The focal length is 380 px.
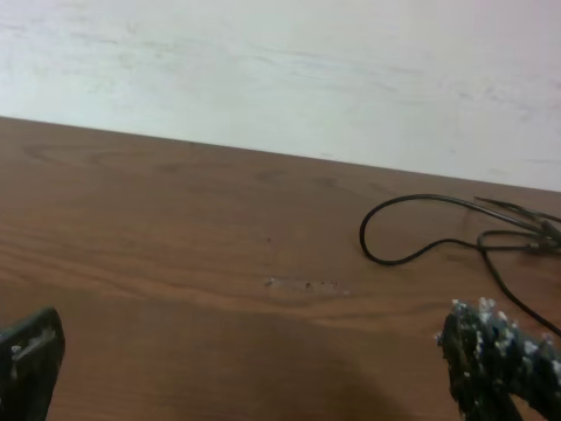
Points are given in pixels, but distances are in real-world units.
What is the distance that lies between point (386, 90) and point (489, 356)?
1.785 feet

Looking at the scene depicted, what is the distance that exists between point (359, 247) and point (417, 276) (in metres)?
0.07

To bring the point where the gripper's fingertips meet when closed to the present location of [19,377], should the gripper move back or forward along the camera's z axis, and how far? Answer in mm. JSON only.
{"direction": "back", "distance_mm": 22}

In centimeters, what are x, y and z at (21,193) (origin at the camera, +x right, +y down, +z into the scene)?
(-29.9, -2.0, 41.1)

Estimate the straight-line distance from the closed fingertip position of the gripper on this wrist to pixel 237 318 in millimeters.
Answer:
227

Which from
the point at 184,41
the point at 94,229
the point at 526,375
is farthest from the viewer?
the point at 184,41

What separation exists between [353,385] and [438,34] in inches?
18.82

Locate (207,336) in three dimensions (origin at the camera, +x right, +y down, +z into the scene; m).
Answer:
(-0.057, 0.098, 0.293)

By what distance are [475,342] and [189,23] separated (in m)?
0.55

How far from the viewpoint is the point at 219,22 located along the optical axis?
0.52 m

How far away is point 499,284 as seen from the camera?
41.0 centimetres

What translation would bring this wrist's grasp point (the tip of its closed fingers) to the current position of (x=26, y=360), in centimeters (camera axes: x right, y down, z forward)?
(-4.4, -0.3, -2.0)

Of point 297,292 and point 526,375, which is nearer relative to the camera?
point 526,375

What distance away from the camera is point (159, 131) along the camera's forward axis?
60.0 centimetres

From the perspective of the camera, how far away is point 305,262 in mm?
390

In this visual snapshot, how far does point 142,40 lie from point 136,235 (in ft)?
1.03

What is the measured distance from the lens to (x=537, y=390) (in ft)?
0.24

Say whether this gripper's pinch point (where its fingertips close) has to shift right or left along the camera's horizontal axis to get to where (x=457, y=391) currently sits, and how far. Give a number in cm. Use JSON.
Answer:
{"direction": "right", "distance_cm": 5.2}

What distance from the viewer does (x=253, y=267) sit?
0.37m

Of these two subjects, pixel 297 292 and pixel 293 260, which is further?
pixel 293 260

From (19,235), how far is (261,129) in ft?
1.22

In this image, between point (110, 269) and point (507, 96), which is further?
point (507, 96)

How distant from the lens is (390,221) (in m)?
0.49

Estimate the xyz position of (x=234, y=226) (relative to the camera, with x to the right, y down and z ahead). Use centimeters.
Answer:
(-5.3, 1.8, 42.5)

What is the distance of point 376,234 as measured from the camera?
45.8 centimetres

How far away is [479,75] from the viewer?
0.57m

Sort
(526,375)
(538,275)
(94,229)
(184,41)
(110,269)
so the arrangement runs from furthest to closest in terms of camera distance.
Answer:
(184,41) > (538,275) > (94,229) > (110,269) > (526,375)
